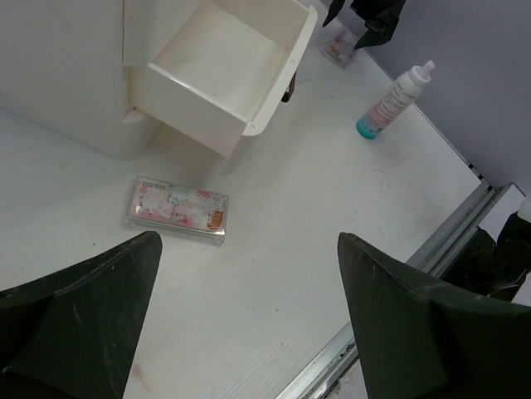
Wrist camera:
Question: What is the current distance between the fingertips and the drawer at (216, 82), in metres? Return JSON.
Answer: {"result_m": 0.304}

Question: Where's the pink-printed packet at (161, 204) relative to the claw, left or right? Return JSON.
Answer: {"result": "left"}

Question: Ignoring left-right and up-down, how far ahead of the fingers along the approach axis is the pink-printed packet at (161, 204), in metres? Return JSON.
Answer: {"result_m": 0.158}

